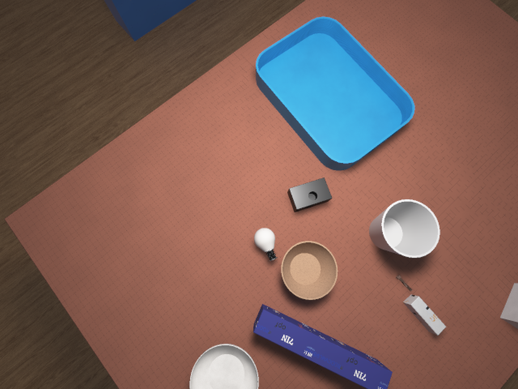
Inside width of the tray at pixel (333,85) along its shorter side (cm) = 19.4
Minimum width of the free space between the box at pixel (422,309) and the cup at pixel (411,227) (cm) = 7.5
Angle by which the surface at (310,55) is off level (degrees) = 0
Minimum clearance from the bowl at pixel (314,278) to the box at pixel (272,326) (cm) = 3.8
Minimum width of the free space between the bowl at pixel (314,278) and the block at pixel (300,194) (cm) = 5.7
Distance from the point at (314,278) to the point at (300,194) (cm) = 14.7
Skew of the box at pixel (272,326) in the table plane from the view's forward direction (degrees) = 68
